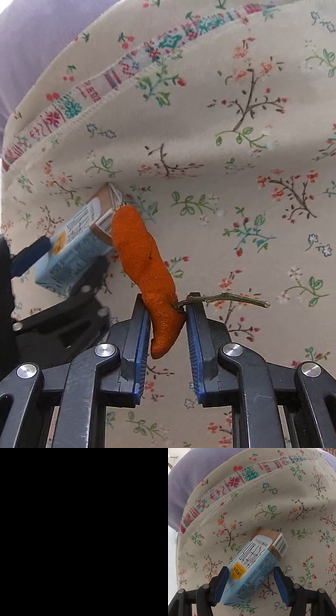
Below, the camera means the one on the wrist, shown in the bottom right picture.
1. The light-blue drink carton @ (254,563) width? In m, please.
~0.050 meters
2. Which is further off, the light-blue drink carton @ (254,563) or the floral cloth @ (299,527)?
the floral cloth
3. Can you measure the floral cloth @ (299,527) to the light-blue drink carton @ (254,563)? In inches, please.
~4.6 inches
